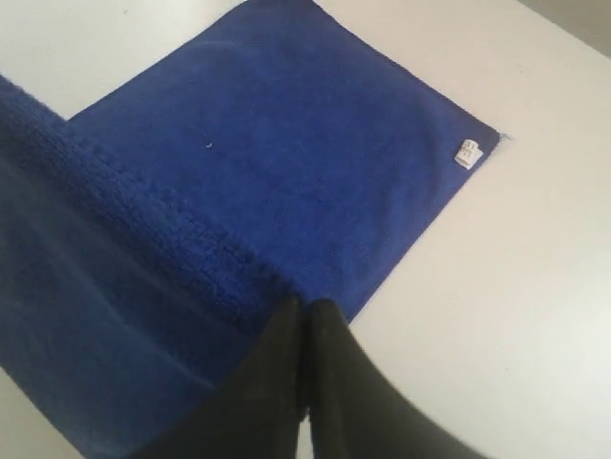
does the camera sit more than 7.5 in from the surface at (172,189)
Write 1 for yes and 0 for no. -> 1
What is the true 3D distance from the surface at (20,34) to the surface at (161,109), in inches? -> approximately 6.4 in
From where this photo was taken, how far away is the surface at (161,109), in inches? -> approximately 16.8 in
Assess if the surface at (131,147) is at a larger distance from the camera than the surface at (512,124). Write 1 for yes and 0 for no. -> 0
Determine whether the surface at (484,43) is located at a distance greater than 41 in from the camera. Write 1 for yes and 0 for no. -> 0
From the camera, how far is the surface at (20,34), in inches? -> approximately 17.7 in
